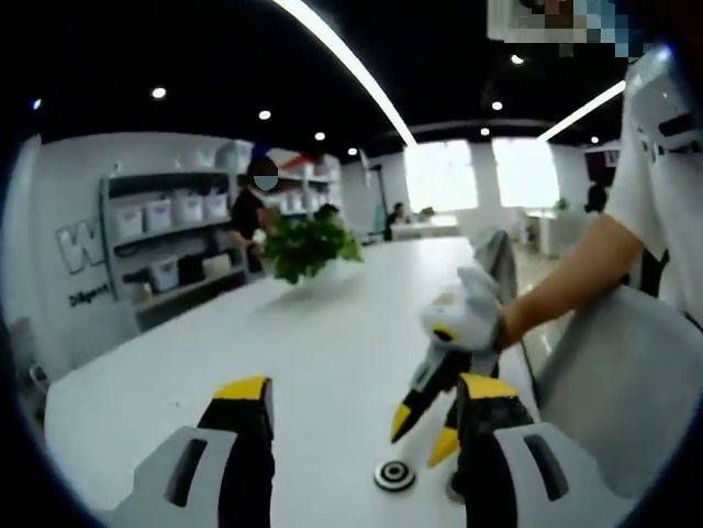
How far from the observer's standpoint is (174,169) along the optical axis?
57.67 inches

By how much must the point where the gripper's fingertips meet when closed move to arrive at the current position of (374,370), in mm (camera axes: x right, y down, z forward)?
(23, 121, 281)

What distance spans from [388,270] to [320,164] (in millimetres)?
3829

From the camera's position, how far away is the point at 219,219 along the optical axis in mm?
1994

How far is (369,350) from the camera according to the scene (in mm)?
463

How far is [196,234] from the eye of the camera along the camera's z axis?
223.4 centimetres

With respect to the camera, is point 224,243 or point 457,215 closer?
point 224,243

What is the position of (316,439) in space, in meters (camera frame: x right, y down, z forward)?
(-0.057, 0.225, 0.250)

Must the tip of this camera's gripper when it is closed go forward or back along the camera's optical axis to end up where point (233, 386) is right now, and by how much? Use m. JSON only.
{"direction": "back", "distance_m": 0.027}

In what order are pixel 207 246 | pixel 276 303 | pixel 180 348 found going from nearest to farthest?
pixel 180 348, pixel 276 303, pixel 207 246

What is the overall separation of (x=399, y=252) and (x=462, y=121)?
383.9 cm

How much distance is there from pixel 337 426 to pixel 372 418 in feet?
0.17

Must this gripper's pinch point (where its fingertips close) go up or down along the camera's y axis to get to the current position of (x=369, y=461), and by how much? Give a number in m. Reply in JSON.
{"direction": "down", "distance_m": 0.168}

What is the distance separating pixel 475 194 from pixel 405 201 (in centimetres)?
160.9

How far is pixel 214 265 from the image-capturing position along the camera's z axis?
7.007 ft

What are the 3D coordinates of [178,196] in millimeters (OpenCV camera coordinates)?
(-2017, -828, 1941)

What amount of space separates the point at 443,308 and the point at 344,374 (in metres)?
0.27

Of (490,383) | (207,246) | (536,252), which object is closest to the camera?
(490,383)

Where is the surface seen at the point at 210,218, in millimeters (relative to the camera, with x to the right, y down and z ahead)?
(-1456, -511, 1918)

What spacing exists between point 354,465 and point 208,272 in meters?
2.40

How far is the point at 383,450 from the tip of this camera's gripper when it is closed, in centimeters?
19.7

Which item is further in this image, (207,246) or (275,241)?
(207,246)

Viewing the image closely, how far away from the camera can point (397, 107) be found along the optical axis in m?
3.45

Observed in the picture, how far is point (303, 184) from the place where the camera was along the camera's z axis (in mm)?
3420

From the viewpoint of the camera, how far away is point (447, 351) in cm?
24.0

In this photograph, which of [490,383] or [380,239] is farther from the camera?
[380,239]

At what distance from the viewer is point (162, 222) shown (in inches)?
56.31
